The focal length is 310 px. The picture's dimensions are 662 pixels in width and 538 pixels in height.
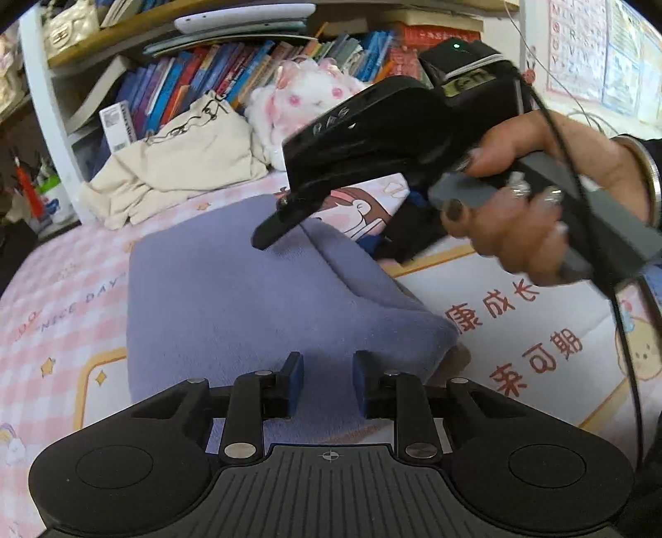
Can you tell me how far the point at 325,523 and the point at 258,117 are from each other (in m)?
0.48

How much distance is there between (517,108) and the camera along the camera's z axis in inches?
4.78

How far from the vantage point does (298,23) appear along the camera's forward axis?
0.36m

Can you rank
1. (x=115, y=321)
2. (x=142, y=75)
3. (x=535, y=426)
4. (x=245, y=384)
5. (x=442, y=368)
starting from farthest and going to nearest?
(x=142, y=75) > (x=115, y=321) > (x=442, y=368) > (x=245, y=384) > (x=535, y=426)

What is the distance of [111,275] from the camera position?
0.31m

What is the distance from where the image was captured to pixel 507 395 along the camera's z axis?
17.3cm

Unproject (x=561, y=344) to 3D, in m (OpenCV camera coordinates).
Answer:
(0.182, 0.046, 0.193)

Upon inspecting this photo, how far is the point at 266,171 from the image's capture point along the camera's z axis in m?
0.44

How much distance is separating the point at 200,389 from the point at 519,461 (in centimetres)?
8.8

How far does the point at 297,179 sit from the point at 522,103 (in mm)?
130

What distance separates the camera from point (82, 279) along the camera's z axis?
1.018ft

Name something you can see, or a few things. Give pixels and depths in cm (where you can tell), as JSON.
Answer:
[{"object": "bookshelf", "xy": [207, 79], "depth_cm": 42.7}, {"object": "lavender fleece garment", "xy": [232, 306]}, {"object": "pink checked bedsheet", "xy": [62, 315]}, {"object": "cream garment", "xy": [182, 166], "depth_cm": 41.6}]

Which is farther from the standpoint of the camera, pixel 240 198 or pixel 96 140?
pixel 96 140

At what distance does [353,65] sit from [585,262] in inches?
22.07

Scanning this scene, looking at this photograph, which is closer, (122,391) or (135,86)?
(122,391)

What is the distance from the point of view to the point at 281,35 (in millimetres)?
371

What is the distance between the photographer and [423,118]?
13.0cm

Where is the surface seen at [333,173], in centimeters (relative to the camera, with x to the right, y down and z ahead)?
(0.1, -5.9, 15.5)
